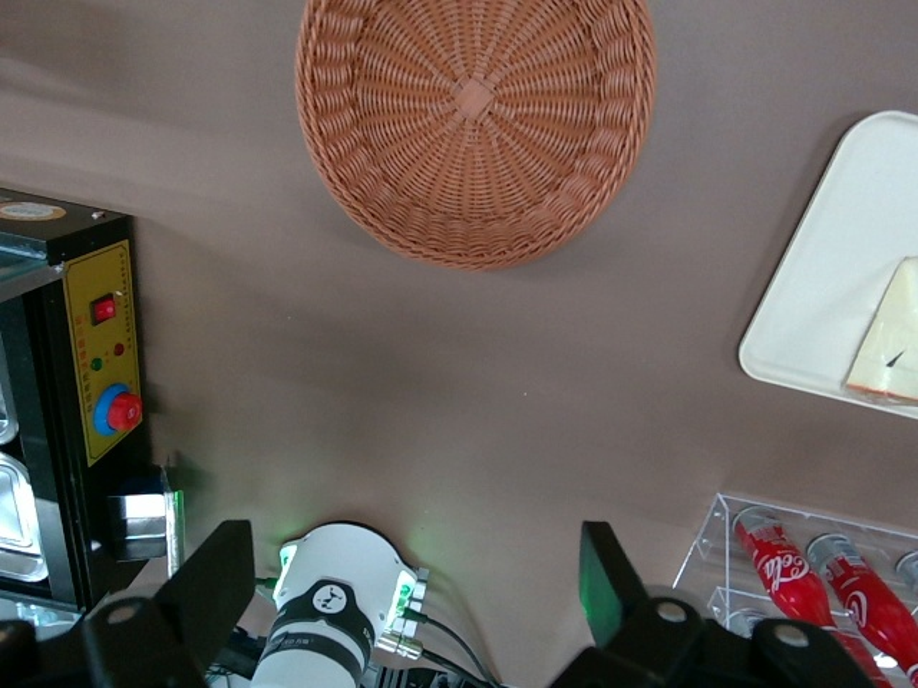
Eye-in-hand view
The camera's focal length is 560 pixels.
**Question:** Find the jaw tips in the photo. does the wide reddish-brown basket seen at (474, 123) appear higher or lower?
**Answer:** higher

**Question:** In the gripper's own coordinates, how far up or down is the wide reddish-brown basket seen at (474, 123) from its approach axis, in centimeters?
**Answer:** 19.9cm up

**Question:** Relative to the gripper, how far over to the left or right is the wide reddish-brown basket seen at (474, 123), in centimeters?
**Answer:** 2.4cm right

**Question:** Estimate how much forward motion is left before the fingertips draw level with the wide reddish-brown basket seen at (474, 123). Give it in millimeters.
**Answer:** 378mm

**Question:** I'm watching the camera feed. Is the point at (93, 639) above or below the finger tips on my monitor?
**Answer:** below

